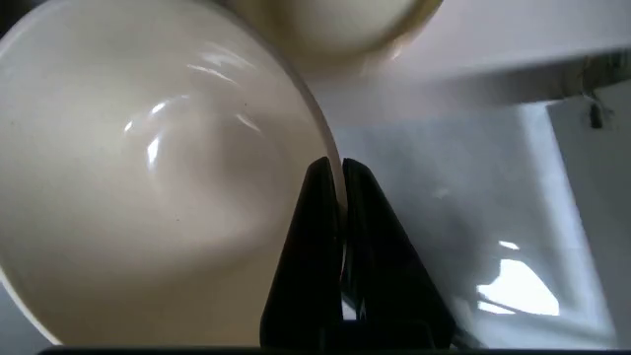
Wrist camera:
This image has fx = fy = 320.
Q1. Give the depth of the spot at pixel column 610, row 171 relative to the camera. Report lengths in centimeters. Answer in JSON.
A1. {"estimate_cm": 33.7}

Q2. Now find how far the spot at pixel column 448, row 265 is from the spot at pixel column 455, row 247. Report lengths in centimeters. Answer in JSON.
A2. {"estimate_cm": 4.0}

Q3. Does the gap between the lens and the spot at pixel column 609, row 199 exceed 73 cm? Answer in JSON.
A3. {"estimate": false}

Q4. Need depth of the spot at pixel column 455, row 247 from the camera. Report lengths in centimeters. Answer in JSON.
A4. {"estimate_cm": 61.2}

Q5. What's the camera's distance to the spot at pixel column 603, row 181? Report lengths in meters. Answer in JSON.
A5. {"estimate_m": 0.355}

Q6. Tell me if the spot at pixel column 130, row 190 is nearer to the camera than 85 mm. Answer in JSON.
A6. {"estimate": false}

